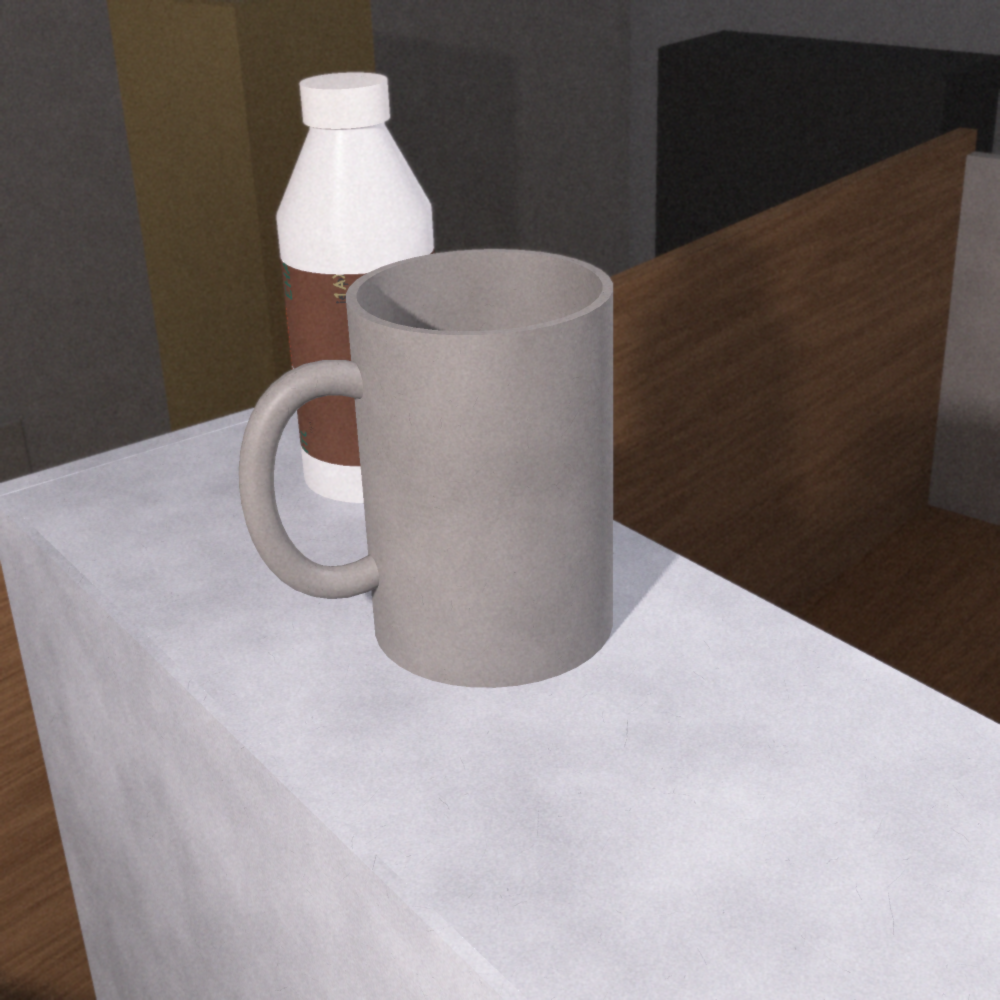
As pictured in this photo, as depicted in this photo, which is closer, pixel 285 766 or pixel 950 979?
pixel 950 979

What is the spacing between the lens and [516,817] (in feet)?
1.213

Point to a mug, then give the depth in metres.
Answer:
[466,463], 0.390 metres

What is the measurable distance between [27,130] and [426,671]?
2.986m

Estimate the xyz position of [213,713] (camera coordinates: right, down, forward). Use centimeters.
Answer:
(-8.3, 6.2, 41.6)

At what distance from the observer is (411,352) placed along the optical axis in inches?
14.96

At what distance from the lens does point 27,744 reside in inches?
32.39

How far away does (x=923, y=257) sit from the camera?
1566 mm

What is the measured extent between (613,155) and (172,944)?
174.51 inches

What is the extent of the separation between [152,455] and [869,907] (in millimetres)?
350

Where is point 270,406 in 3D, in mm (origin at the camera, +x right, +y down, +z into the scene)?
(-63, -26, 394)

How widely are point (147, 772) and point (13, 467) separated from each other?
2.951 m

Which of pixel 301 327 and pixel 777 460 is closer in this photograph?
pixel 301 327

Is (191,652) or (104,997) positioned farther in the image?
(104,997)

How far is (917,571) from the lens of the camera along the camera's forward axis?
5.341ft

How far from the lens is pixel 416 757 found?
394 millimetres

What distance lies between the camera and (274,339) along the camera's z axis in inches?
69.65

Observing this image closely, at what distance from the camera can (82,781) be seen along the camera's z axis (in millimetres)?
565
